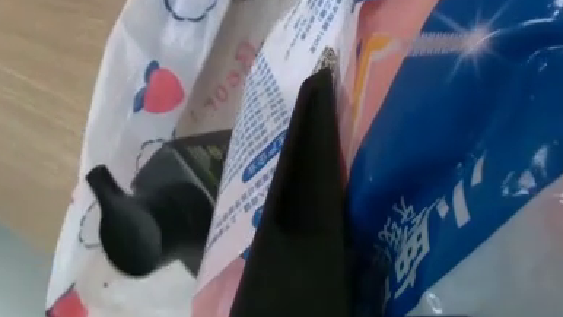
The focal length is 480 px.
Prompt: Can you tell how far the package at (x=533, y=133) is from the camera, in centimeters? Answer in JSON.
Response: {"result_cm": 5.5}

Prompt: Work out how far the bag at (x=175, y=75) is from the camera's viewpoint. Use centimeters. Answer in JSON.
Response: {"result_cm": 27.1}

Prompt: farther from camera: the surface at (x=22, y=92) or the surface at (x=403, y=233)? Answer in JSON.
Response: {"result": "surface at (x=22, y=92)"}

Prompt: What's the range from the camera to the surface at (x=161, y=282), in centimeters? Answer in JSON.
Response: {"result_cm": 29.4}

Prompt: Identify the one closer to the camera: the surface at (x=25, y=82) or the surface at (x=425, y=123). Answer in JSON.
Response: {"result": "surface at (x=425, y=123)"}

